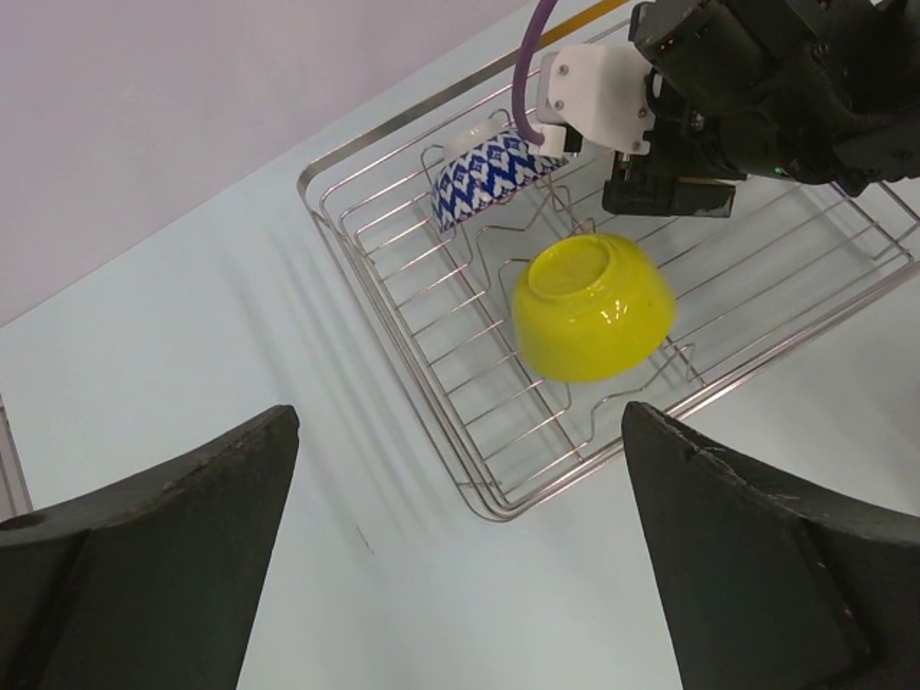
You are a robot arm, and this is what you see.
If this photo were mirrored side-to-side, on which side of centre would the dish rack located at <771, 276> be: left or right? Left.
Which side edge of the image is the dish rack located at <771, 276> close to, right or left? Right.
